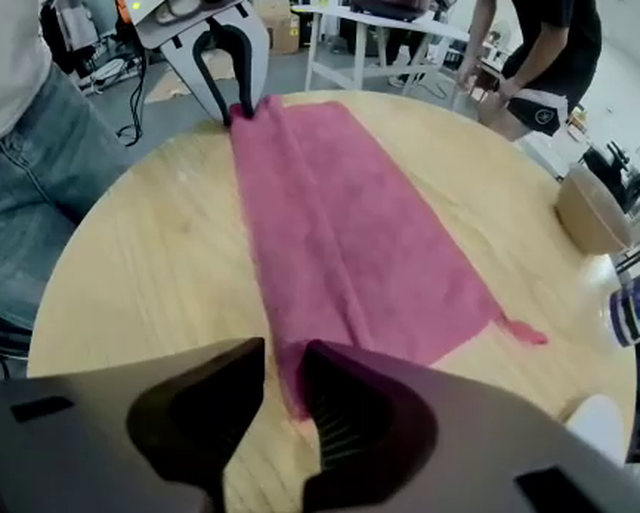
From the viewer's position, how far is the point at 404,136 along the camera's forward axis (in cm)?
21.9

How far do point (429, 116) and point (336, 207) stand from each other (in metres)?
0.22

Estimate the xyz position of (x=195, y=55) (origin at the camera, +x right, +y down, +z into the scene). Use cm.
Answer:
(-10.9, -18.4, 13.6)

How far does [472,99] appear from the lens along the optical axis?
5.912 ft

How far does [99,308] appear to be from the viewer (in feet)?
0.35

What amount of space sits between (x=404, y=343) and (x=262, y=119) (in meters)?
0.24

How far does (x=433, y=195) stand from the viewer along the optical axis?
0.18 m

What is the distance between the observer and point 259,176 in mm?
171

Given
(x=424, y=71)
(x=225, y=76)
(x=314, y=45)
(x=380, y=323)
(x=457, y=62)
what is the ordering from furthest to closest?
(x=457, y=62), (x=225, y=76), (x=424, y=71), (x=314, y=45), (x=380, y=323)

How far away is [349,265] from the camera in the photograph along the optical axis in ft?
0.48

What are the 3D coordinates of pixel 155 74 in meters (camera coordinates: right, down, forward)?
(-1.555, -1.751, 1.382)

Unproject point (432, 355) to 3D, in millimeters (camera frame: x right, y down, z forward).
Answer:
(65, 58, 121)

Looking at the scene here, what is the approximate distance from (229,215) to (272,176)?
0.05 metres

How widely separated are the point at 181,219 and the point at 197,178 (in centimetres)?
4.6

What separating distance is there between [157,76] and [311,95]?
239.3 centimetres

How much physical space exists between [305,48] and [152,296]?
8.945ft

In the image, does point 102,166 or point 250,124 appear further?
point 102,166

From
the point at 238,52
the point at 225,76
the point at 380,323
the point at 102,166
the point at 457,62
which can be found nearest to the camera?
the point at 380,323

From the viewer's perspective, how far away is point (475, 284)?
144 millimetres

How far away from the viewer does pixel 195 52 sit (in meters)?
0.14

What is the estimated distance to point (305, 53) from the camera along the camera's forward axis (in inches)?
66.97

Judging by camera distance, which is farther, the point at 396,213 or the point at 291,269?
the point at 396,213

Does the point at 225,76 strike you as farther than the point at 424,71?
Yes
